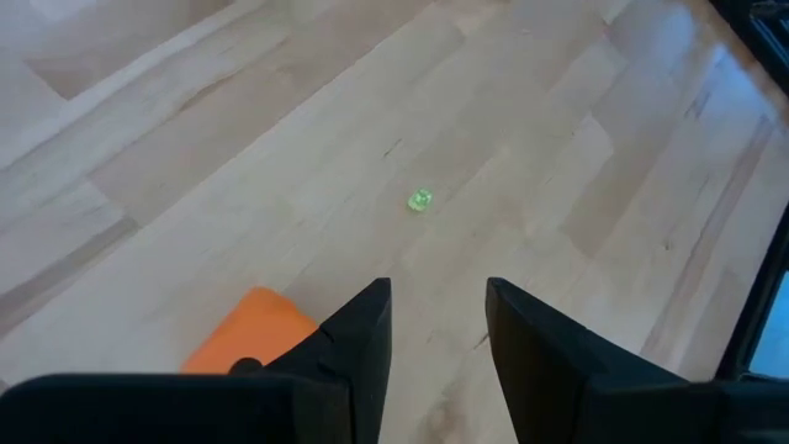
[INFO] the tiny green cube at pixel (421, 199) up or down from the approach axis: down
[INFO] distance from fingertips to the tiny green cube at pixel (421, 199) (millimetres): 221
